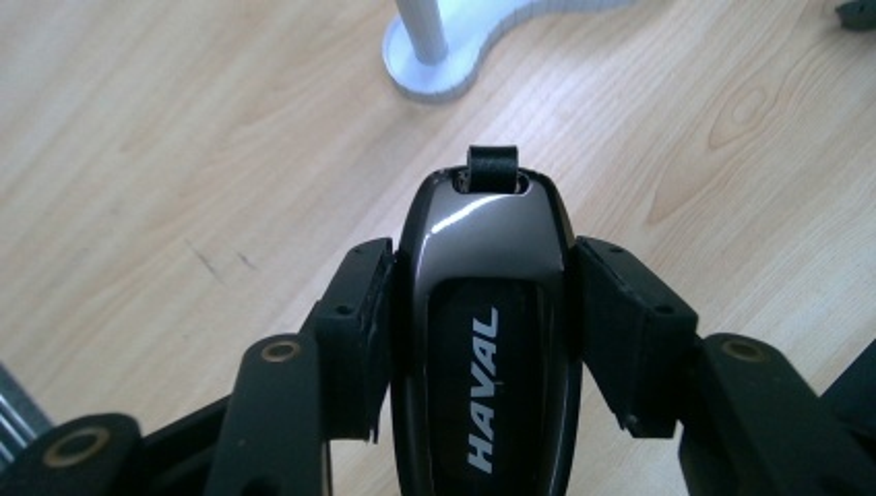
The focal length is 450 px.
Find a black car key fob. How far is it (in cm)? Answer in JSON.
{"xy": [488, 375], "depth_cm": 9.4}
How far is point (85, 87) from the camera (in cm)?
30.7
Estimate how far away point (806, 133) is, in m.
0.250
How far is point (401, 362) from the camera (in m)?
0.097
